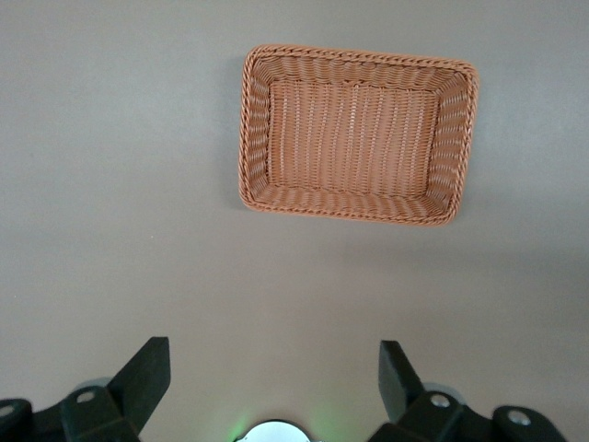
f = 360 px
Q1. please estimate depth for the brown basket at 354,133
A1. 23.2 in.

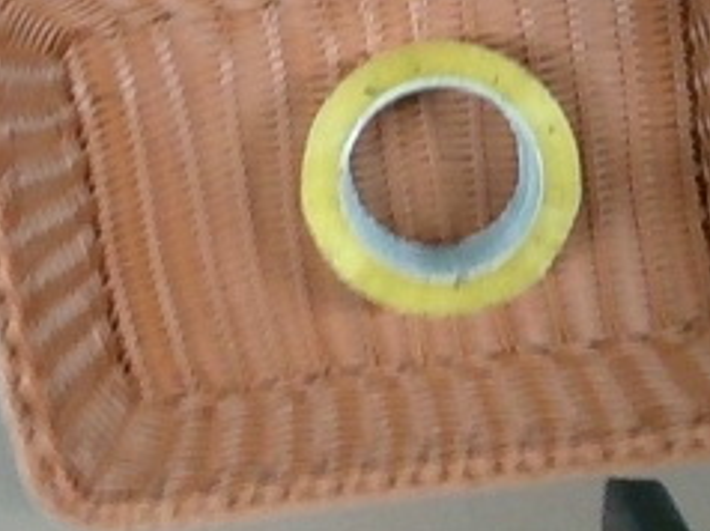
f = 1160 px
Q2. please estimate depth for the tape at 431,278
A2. 18.9 in.

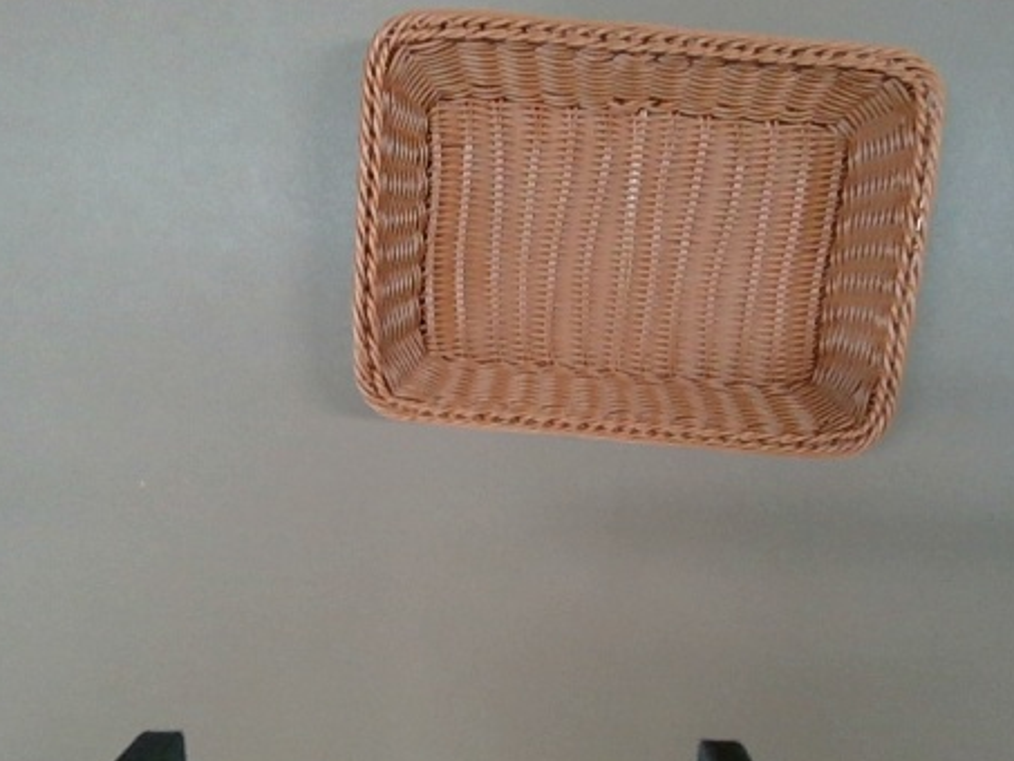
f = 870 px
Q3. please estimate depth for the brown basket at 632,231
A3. 23.0 in.

